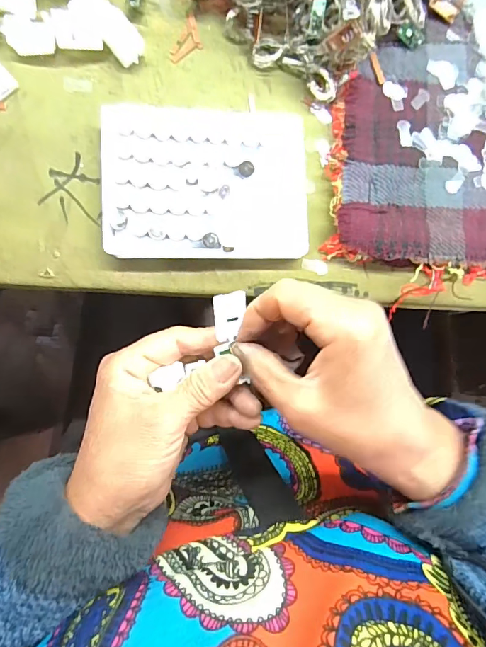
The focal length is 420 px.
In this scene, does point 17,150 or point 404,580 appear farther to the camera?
point 17,150

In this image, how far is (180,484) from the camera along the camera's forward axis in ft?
1.192

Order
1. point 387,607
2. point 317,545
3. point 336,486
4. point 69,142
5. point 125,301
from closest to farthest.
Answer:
point 387,607 < point 317,545 < point 69,142 < point 336,486 < point 125,301

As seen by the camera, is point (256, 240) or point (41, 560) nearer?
point (41, 560)

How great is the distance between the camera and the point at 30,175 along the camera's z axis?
0.266 meters

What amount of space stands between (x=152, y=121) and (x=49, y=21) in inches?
3.46

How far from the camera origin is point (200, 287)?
0.280 m

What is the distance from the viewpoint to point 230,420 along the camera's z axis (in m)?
0.262

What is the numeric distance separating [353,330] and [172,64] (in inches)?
8.89

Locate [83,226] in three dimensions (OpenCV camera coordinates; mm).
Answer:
(-103, -62, 272)

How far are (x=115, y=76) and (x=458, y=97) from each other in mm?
242

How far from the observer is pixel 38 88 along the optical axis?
0.887ft

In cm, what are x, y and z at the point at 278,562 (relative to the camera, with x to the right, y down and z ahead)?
(2.0, 13.3, 23.6)

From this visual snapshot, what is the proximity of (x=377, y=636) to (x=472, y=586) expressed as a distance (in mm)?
53

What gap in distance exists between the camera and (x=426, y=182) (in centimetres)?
29.9

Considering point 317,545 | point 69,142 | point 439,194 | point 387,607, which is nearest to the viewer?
point 387,607

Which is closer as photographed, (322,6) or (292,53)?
(322,6)

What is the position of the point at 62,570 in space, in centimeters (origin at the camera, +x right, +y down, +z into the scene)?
(-9.0, 12.3, 21.1)

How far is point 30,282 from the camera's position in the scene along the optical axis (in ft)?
0.862

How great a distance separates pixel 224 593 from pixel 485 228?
291 millimetres

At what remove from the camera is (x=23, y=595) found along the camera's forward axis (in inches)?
8.50

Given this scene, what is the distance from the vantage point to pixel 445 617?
19.5 cm
